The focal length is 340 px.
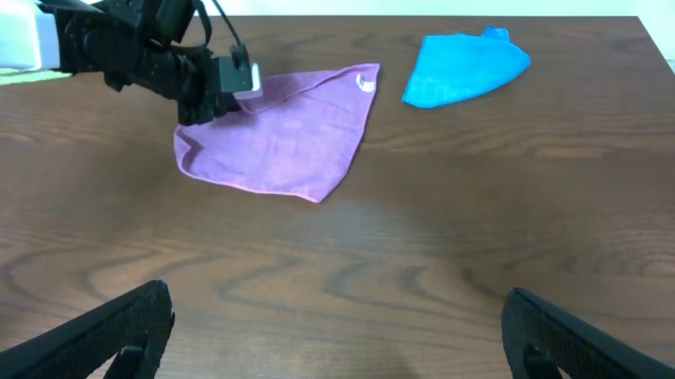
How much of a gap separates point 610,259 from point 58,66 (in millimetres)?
640

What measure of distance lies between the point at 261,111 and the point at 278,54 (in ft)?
0.502

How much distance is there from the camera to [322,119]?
55.9 centimetres

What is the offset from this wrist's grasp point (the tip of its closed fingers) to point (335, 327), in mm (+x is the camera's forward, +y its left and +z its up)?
(308, -2, -131)

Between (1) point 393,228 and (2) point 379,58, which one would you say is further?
(2) point 379,58

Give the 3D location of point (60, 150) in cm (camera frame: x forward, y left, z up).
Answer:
(56.1, 45.4, 6.3)

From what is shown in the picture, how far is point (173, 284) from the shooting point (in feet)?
1.438

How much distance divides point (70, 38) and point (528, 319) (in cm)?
39.8

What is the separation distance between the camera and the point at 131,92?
2.039ft

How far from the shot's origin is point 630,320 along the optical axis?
391 millimetres

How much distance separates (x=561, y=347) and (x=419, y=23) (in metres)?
0.724

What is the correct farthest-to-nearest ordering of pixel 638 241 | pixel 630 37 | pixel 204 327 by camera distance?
1. pixel 630 37
2. pixel 638 241
3. pixel 204 327

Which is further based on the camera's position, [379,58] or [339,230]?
[379,58]

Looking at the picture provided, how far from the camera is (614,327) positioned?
38.8 centimetres

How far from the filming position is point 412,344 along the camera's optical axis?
0.389m

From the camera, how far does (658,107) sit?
0.545 metres

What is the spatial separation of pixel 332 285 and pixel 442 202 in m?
0.191

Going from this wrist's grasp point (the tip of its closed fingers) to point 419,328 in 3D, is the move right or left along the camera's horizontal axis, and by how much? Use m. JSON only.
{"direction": "right", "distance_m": 0.099}

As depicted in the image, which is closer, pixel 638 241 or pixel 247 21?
pixel 638 241

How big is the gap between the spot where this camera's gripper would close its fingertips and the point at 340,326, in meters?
0.334

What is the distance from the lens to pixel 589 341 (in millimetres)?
65

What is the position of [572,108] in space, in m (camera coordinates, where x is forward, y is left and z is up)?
(0.553, -0.388, 0.129)

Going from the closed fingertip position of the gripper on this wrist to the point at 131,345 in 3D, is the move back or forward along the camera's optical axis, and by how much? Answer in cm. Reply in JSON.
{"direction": "back", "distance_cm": 1.7}

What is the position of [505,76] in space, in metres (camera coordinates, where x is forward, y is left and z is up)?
(0.560, -0.282, 0.184)

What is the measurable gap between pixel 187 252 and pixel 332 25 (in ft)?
1.693

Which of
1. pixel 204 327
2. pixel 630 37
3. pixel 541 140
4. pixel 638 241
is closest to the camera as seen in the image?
pixel 204 327

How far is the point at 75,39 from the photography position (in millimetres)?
309
